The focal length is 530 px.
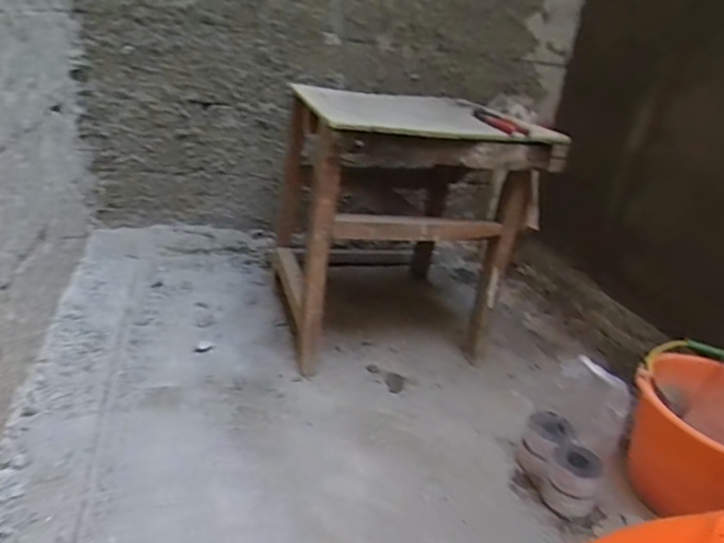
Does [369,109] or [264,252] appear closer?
[369,109]

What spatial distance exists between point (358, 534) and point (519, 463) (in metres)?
0.345

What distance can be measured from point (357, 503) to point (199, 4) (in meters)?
1.253

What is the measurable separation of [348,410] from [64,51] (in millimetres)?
1092

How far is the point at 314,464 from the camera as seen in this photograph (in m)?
0.953

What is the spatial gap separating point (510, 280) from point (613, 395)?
91.6 centimetres

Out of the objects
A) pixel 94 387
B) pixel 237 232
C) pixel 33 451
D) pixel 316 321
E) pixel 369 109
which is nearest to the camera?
pixel 33 451

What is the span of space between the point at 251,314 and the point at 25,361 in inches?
21.72

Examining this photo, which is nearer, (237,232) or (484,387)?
(484,387)

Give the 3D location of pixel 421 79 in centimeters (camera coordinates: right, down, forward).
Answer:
(18.0, -58.1, 159.8)

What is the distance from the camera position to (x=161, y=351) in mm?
1177

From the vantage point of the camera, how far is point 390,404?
1.116m

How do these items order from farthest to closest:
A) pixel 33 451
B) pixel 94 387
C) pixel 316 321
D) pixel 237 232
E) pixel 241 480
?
pixel 237 232
pixel 316 321
pixel 94 387
pixel 241 480
pixel 33 451

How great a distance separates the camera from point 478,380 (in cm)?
122.9

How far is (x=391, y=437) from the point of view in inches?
40.58

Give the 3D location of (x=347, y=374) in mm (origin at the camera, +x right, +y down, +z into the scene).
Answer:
(-33, 234, 1205)

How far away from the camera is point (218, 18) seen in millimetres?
1390

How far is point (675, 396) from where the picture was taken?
109.9 cm

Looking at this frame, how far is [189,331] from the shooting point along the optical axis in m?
1.276

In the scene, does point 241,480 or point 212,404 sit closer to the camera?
point 241,480

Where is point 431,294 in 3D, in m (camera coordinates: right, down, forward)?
(0.227, 0.074, 1.723)

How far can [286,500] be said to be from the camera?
2.866 ft

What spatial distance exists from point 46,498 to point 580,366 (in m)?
0.840
